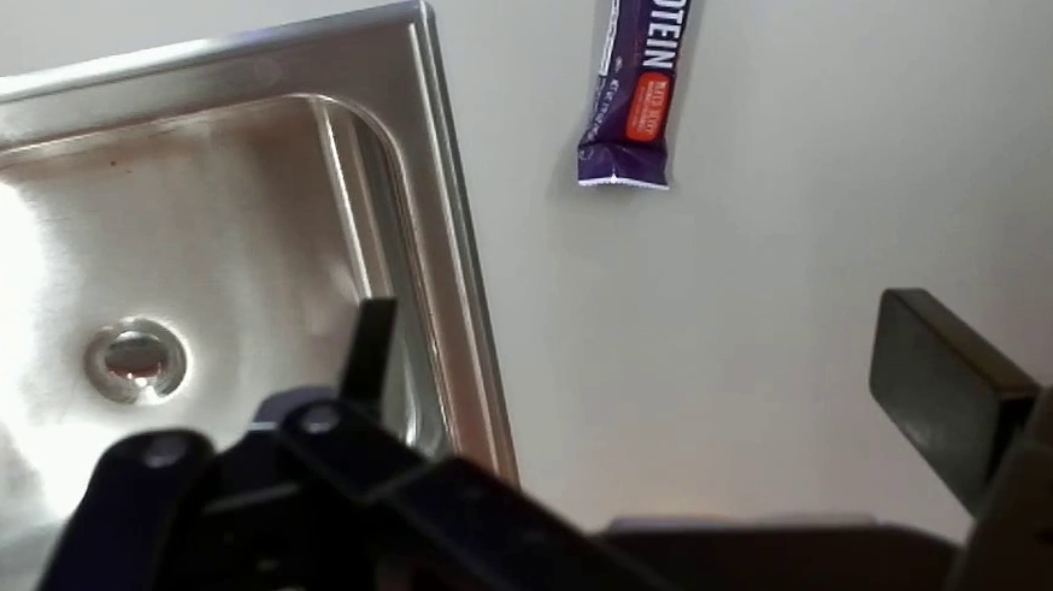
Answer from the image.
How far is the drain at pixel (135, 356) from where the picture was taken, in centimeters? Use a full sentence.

From the lens, the drain at pixel (135, 356) is about 57cm away.

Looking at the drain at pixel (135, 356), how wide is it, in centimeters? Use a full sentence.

The drain at pixel (135, 356) is approximately 6cm in width.

